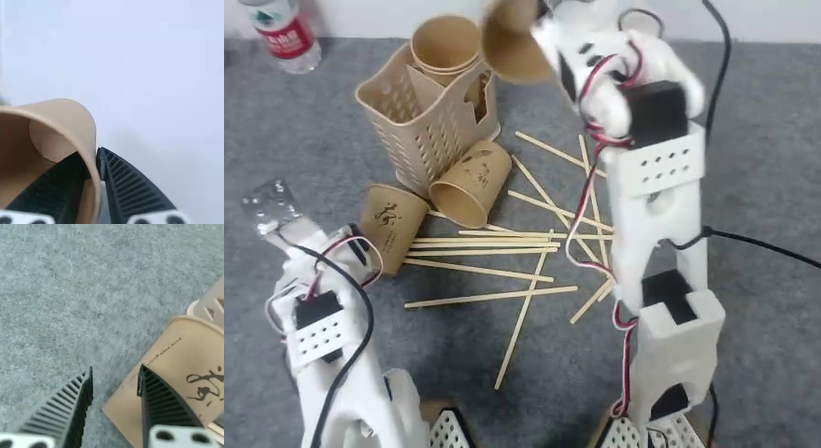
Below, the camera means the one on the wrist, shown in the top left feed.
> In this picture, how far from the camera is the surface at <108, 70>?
approx. 37.2 cm
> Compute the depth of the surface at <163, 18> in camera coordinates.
approx. 32.4 cm
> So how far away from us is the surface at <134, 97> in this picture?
approx. 37.3 cm
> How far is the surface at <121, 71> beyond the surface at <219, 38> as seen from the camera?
approx. 5.4 cm
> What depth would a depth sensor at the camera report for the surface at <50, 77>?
approx. 41.1 cm
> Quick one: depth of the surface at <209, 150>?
approx. 35.8 cm
